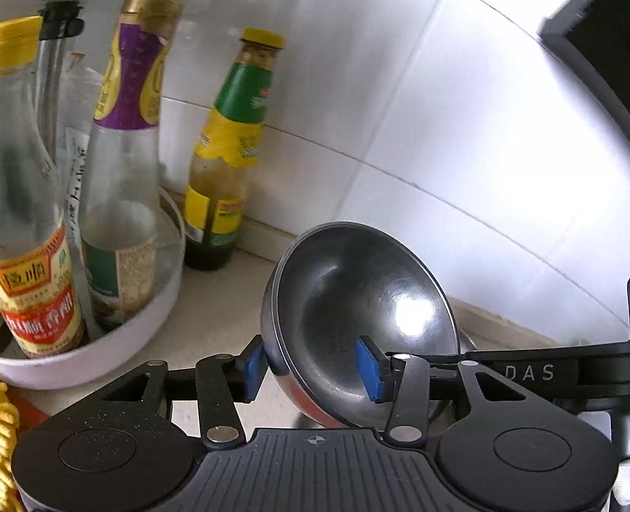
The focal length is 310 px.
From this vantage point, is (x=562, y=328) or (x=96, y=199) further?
(x=562, y=328)

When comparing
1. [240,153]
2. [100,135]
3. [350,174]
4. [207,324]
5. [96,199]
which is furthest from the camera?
[350,174]

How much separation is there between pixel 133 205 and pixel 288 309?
0.115 meters

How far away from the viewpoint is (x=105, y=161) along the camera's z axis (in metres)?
0.138

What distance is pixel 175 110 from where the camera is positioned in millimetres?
316

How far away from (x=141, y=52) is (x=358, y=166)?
26.6 centimetres

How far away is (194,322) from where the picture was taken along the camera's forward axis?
0.940 ft

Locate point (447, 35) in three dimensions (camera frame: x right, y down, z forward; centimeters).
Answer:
(13.7, -23.3, 24.1)

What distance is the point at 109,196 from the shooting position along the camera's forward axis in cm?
15.1

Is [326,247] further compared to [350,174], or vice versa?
[350,174]

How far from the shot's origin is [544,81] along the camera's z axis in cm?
24.3

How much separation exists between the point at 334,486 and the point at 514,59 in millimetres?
392

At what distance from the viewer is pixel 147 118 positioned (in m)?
0.137

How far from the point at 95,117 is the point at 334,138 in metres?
0.250

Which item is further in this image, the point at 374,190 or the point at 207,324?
the point at 374,190

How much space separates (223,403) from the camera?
2.87 inches

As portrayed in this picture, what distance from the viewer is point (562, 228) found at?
341 millimetres

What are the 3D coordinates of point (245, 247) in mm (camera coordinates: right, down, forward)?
(-90, -11, 395)

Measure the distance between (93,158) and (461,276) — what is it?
438 millimetres

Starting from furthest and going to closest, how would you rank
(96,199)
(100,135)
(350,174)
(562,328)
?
(562,328), (350,174), (96,199), (100,135)

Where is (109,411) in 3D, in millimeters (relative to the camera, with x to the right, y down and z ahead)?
(-51, 37, 57)

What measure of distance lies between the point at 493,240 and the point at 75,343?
0.467 m

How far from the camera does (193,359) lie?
0.254 meters
